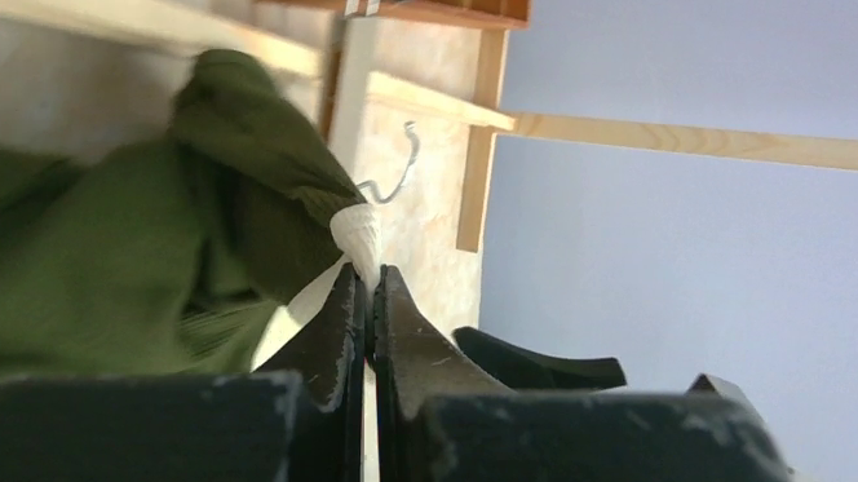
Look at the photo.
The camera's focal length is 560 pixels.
The cloth near [14, 265], left or right of the fingertips, and how much?

110 mm left, roughly.

Left or right of the gripper: the metal hook near [414, 141]?

The metal hook near [414, 141]? right.

By how much should the gripper move forward to bring its tips level with the cloth near [14, 265]?

14 mm ahead.

Forward gap along the approach axis between gripper tips and the metal hook near [414, 141]?

Looks like 258 mm.

